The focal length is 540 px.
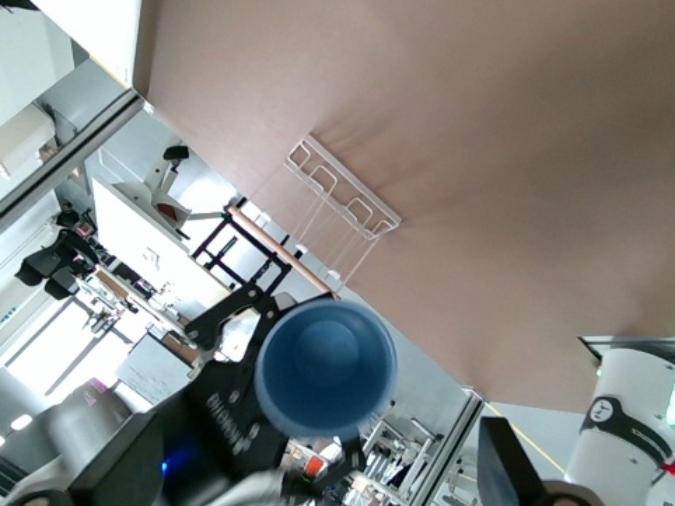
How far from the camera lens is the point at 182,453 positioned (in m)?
0.30

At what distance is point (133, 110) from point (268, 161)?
1.242 feet

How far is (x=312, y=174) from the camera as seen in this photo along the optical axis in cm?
102.2

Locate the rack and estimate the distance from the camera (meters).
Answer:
(332, 208), 1.092 meters

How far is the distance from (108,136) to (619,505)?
1.20 m

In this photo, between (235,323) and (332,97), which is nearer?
(235,323)

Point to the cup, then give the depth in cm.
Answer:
[326,367], 29.4 cm

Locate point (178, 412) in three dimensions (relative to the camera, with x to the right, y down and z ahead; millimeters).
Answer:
(-90, 91, 317)

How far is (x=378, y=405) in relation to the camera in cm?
27.5

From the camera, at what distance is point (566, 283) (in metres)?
0.82

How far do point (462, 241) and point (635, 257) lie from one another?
28.7cm

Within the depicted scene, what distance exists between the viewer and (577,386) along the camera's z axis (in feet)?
3.53

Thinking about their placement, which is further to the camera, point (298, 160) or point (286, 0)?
point (298, 160)

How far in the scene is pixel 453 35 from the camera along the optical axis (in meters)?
0.58

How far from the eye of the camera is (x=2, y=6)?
2.29 m

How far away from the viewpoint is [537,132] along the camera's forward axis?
24.39 inches

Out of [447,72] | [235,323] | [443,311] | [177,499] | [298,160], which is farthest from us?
[443,311]

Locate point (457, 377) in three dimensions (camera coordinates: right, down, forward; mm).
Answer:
(328, 339, 1478)

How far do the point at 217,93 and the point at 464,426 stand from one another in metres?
1.05
